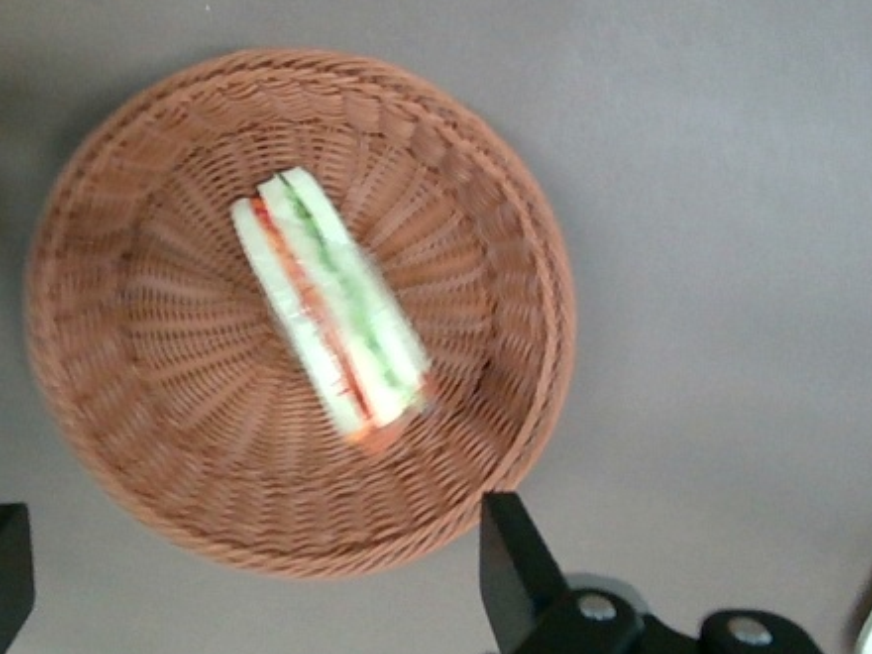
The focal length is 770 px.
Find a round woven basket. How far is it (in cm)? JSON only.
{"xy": [179, 395], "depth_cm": 46.2}
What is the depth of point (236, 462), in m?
0.47
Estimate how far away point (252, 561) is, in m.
0.44
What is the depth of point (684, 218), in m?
0.44
